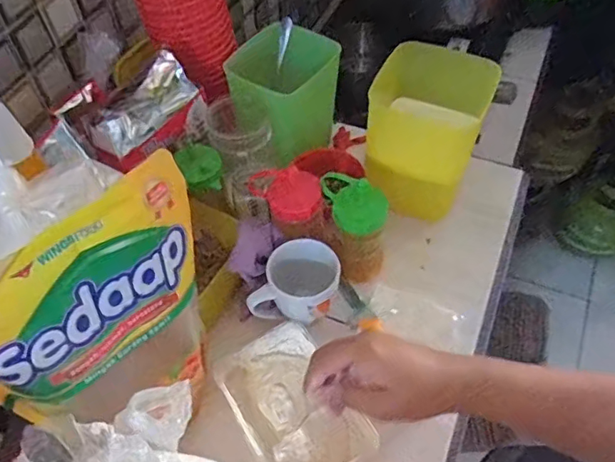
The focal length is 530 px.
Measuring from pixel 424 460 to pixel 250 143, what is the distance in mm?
408

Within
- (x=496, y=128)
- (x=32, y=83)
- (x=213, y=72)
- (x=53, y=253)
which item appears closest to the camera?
(x=53, y=253)

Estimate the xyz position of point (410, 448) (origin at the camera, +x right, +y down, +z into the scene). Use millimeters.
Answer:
(105, 224, 528)

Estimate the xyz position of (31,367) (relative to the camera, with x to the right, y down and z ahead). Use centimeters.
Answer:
(-19.6, 9.7, 36.3)

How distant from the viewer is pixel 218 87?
67.8 cm

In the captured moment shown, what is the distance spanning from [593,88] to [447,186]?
0.980 m

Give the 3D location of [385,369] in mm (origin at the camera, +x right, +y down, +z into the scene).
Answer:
(60, 107, 401)

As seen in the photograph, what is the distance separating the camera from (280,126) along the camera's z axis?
665mm

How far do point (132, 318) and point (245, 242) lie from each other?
17.9 cm

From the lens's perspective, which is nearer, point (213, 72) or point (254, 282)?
point (254, 282)

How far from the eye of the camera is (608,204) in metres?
1.594

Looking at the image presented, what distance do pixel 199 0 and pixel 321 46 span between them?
0.507 feet

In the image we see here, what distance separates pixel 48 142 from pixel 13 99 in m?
0.098

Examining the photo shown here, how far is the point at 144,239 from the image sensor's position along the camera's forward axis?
1.303 ft

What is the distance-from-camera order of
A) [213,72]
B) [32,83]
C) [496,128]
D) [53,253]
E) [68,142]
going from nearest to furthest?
[53,253]
[68,142]
[32,83]
[213,72]
[496,128]

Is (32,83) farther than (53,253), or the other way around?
(32,83)

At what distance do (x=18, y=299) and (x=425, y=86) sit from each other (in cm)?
56.7

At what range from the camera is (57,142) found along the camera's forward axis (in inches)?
21.06

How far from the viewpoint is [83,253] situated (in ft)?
1.203

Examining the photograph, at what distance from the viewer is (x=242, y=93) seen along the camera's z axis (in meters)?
0.665

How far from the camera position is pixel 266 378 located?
55.5 centimetres

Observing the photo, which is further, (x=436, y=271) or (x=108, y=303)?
(x=436, y=271)

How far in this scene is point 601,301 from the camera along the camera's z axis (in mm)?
1653
